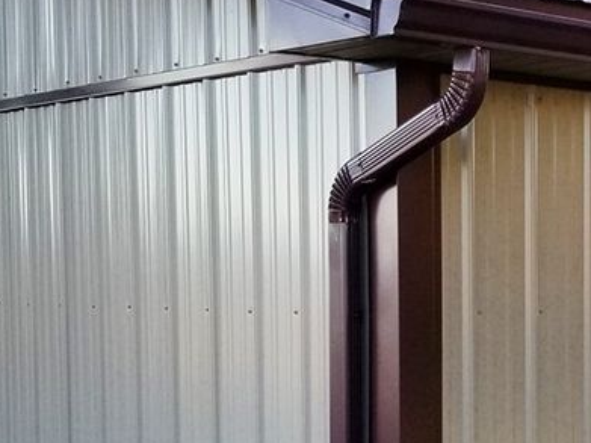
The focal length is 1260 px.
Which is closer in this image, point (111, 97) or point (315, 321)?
point (315, 321)

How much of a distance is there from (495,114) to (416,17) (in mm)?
718

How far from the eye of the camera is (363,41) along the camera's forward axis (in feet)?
9.74

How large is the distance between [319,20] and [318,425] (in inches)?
44.0

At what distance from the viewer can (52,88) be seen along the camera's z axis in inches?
175

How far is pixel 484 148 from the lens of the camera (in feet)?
11.3

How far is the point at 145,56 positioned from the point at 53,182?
672 millimetres

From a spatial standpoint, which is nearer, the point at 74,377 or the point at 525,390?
the point at 525,390

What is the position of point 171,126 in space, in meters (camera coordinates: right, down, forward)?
(-0.39, -0.30, 3.95)

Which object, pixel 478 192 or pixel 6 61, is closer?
pixel 478 192

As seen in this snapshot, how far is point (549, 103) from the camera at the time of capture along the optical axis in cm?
362

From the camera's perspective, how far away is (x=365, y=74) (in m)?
3.29

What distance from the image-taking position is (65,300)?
4.40 metres

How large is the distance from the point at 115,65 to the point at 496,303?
1.53 metres

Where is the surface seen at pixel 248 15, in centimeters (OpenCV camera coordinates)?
(-14, -60, 366)

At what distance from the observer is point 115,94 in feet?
13.6

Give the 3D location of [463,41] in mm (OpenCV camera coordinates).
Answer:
(395, -423, 2951)

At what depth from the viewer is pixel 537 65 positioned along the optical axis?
133 inches

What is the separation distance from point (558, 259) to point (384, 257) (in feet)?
2.03

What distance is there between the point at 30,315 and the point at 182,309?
89cm

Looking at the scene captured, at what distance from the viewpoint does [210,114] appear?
12.4 ft
